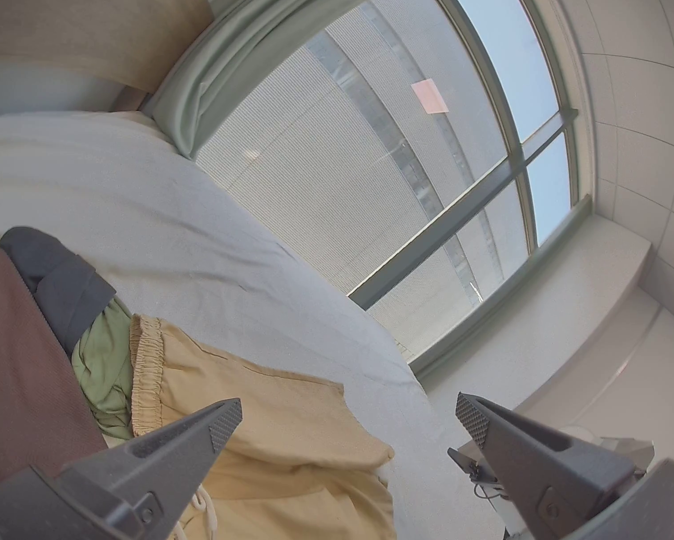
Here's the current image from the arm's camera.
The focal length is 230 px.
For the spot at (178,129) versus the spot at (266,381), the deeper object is the spot at (178,129).
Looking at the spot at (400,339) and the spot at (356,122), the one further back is the spot at (400,339).
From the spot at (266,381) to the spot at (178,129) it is 0.947 m.
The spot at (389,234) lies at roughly 1.479 m from the camera.
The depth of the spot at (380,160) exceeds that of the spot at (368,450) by 0.869 m.
